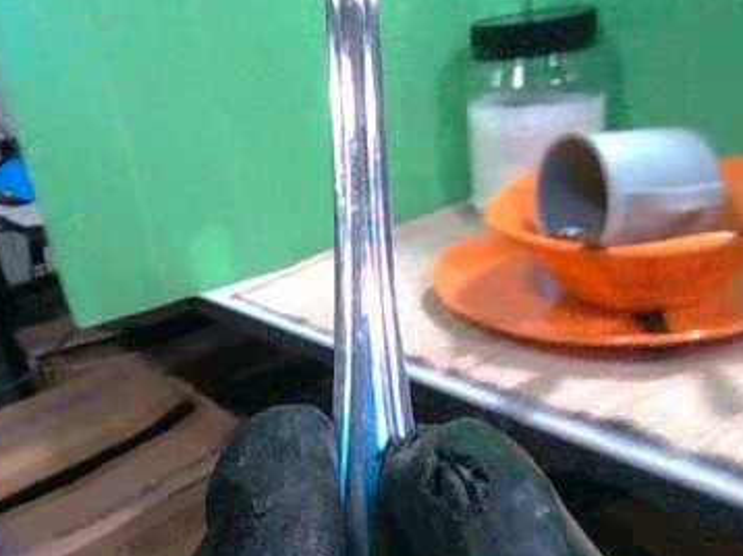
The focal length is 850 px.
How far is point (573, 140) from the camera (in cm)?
48.8
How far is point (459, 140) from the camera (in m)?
0.720
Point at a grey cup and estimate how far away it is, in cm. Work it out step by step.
Location: (646, 185)
Edges: (539, 193), (723, 181)
Apparent span = √((723 - 539)² + (193 - 181)²) = 184 px
Physical span ≈ 10.1 cm
Distance = focal length · physical span / apparent span = 850 · 10.1 / 184 = 46.7 cm
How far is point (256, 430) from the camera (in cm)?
8.7
